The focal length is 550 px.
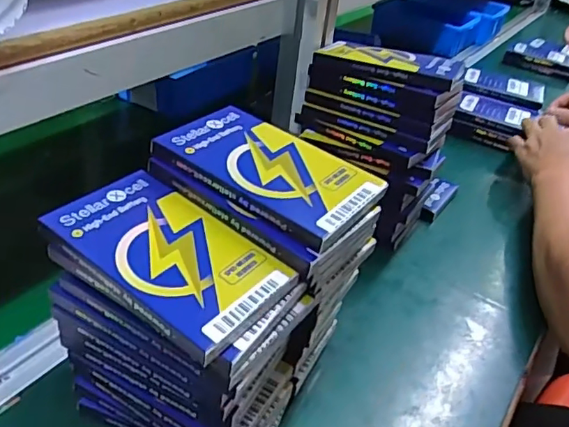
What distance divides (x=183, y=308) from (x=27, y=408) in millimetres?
192

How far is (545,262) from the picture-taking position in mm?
502

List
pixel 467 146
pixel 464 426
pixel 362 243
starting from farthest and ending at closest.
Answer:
pixel 467 146
pixel 464 426
pixel 362 243

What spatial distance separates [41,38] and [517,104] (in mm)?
694

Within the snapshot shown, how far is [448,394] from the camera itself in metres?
0.44

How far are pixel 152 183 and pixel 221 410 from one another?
0.15m

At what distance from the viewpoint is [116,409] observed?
0.37 meters

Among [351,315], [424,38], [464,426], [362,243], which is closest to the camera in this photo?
[362,243]

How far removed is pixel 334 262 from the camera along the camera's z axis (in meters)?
0.34

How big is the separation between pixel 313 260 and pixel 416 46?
36.62 inches

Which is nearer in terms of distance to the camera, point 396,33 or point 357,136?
point 357,136

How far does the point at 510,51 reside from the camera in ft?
3.73

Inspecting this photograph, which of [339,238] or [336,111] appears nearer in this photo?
[339,238]

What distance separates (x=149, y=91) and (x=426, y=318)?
48.6cm

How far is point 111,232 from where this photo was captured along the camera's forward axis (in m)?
0.32

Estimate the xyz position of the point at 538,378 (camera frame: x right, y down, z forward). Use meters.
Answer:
(0.370, 0.240, 0.802)

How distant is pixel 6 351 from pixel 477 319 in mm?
402

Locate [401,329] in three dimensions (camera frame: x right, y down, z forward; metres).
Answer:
(0.105, 0.103, 0.491)

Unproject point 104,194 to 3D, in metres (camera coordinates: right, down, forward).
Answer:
(-0.113, -0.012, 0.345)

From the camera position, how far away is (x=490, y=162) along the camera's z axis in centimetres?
77.3

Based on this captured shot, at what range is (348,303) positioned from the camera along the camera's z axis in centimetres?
50.2

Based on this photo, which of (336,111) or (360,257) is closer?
(360,257)

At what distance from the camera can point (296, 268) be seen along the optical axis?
31.3cm
